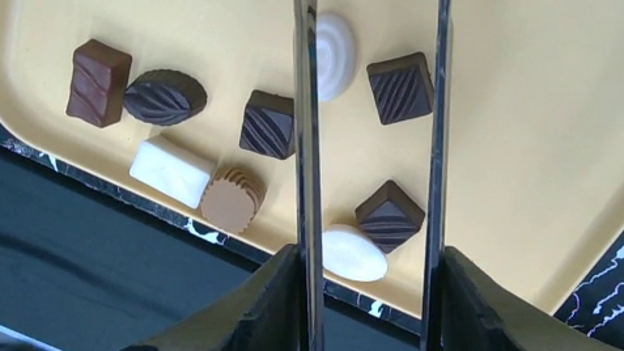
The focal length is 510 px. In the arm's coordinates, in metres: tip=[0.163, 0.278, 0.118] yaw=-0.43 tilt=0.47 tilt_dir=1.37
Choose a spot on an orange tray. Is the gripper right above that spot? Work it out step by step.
Orange tray: at (619, 3)
Going straight down, the gripper lands at: (397, 143)
Error right in the image ≈ 0.091 m
Error up in the image ≈ 0.064 m
Image right, in the arm's axes = (cos(yaw), sin(yaw)) = (cos(-0.43), sin(-0.43)) = (0.909, -0.417)
Image up, in the arm's axes = (-sin(yaw), cos(yaw)) = (0.417, 0.909)
Move = error right * image right + error up * image up = 0.091 * (0.909, -0.417) + 0.064 * (0.417, 0.909) = (0.109, 0.020) m
New position = tip + move = (0.163, 0.278) + (0.109, 0.020) = (0.272, 0.298) m
Length of the move = sqrt(0.109^2 + 0.020^2) = 0.111 m
Lined up (within 0.02 m)? 0.111 >= 0.02, so no
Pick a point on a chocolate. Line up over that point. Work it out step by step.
Chocolate: at (101, 67)
Going straight down, the gripper lands at: (397, 143)
Error right in the image ≈ -0.132 m
Error up in the image ≈ 0.038 m
Image right, in the arm's axes = (cos(yaw), sin(yaw)) = (cos(-0.43), sin(-0.43)) = (0.909, -0.417)
Image up, in the arm's axes = (-sin(yaw), cos(yaw)) = (0.417, 0.909)
Move = error right * image right + error up * image up = -0.132 * (0.909, -0.417) + 0.038 * (0.417, 0.909) = (-0.104, 0.090) m
New position = tip + move = (0.163, 0.278) + (-0.104, 0.090) = (0.059, 0.368) m
Length of the move = sqrt((-0.104)^2 + 0.090^2) = 0.138 m
Lined up to begin with (within 0.02 m)? 0.138 >= 0.02, so no
